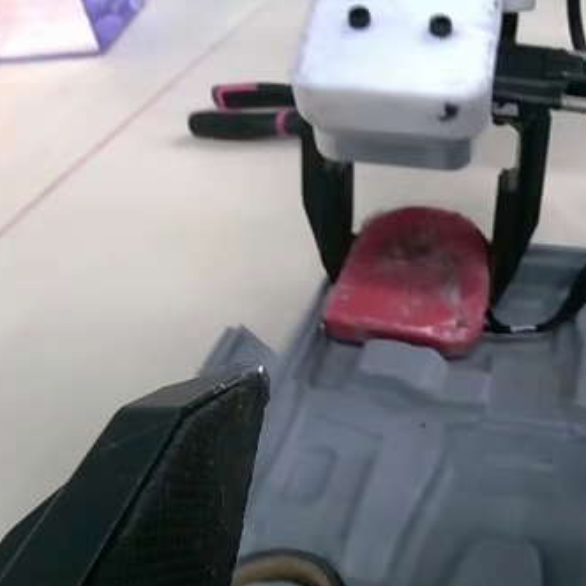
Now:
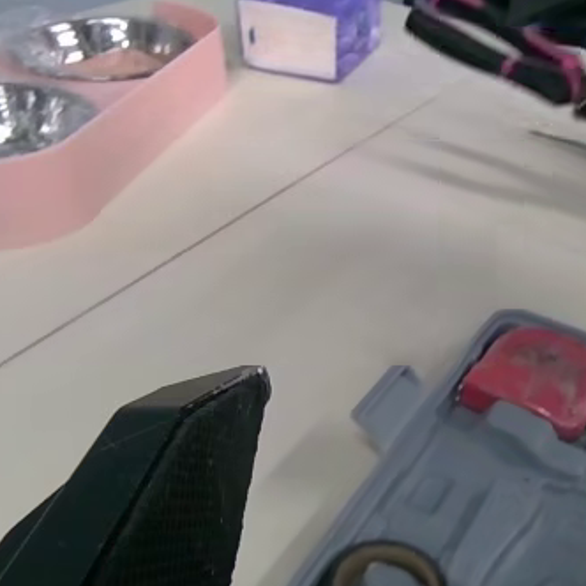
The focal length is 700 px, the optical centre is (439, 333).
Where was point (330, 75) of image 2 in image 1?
[92, 45]
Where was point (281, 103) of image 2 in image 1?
[42, 89]
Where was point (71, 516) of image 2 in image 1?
on the gripper
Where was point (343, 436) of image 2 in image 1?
hidden
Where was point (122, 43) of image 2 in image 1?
out of view
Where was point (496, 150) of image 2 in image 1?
hidden
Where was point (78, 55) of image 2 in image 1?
out of view
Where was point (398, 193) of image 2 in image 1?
[199, 150]
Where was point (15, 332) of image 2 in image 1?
out of view
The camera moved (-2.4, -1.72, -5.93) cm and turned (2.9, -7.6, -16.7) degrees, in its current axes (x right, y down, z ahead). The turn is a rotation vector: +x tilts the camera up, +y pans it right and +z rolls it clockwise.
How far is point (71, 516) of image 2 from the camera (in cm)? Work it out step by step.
Match in image 1: it moves with the camera, so can't triangulate
Depth ≈ 6.1 cm
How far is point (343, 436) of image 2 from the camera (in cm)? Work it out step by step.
Match in image 1: hidden, so can't triangulate
Depth ≈ 31.6 cm
